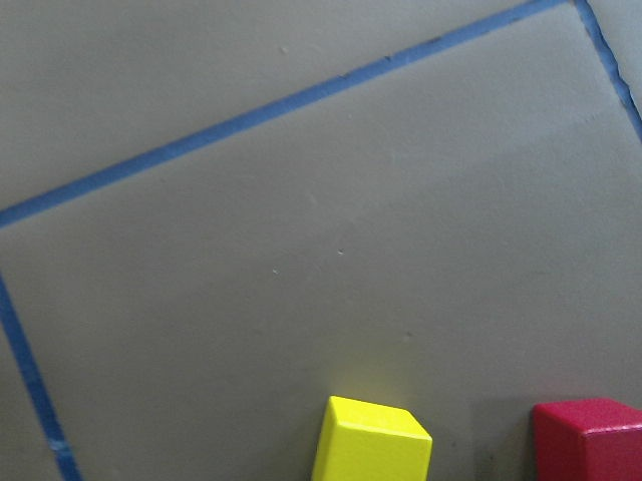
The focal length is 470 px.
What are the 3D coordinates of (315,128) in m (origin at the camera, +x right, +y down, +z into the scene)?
(-0.004, -0.070, 0.285)

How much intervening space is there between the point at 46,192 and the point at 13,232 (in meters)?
0.029

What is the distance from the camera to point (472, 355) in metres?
0.281

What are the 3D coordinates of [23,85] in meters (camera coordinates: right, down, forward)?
(-0.175, -0.093, 0.273)

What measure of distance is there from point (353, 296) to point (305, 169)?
0.267ft

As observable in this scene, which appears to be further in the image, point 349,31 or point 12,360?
point 349,31

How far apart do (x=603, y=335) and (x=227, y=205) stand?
24.4 cm

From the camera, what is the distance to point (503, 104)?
29.5cm

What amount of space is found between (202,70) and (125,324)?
15.7cm

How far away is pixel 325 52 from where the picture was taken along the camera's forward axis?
28.9 centimetres

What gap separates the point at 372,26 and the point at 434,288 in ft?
0.550

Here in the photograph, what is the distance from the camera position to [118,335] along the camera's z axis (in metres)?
0.267

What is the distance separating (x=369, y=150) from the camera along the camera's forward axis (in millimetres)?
286

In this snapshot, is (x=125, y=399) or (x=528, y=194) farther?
(x=528, y=194)

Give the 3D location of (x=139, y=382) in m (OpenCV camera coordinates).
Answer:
(-0.103, 0.079, 0.266)

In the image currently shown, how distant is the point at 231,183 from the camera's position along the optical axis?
27.8cm

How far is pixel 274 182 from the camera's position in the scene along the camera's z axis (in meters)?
0.280

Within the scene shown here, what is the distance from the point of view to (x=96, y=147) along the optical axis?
0.898 feet

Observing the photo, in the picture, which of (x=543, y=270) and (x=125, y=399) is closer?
(x=125, y=399)

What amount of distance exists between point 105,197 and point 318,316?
14.2cm

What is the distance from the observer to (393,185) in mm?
286
